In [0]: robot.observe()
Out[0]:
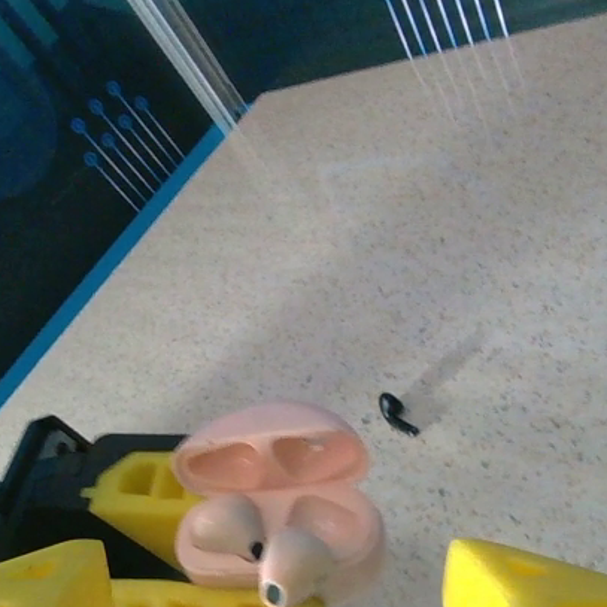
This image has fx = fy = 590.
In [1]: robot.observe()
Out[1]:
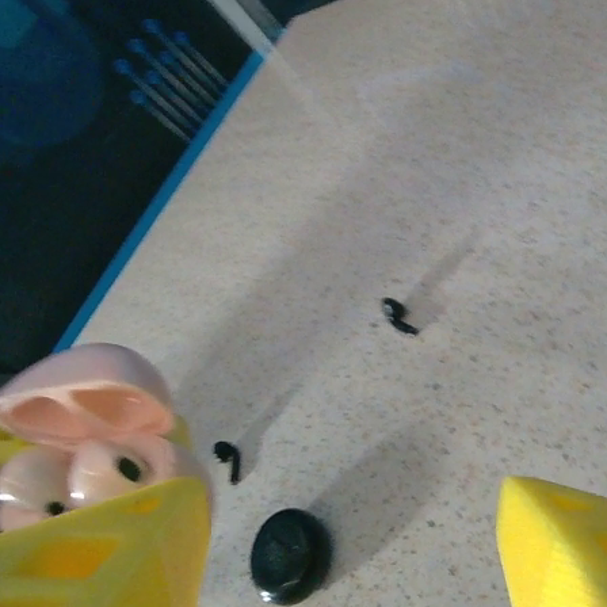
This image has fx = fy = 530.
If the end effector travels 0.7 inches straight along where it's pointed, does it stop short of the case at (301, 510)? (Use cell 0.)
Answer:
yes
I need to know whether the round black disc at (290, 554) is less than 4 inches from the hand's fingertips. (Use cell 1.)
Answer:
no
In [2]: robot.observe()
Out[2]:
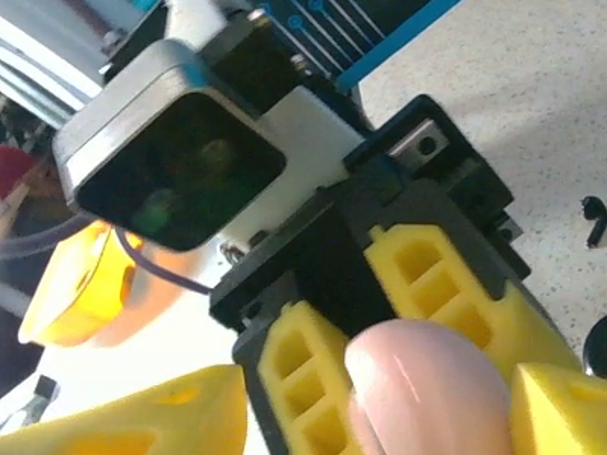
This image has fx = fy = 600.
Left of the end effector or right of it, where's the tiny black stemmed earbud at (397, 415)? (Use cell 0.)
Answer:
right
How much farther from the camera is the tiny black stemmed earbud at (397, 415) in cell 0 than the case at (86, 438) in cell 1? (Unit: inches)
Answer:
9.2 inches
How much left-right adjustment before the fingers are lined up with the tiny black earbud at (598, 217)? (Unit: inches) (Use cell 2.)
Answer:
right by 5.6 inches
